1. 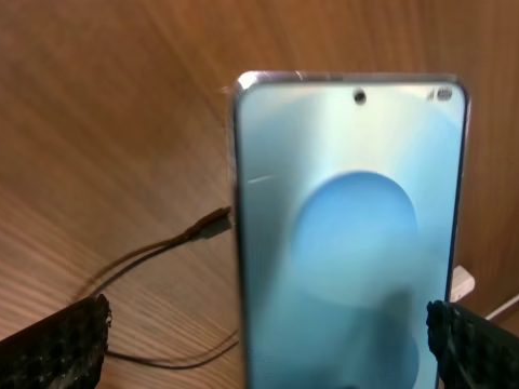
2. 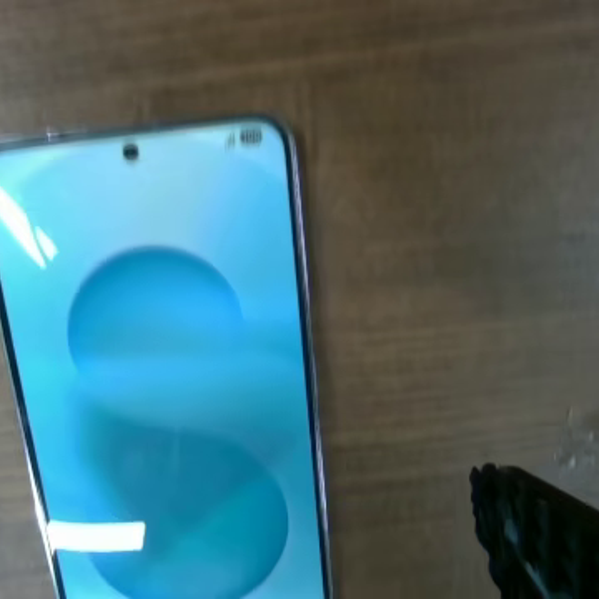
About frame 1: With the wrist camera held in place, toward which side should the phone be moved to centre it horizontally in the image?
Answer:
left
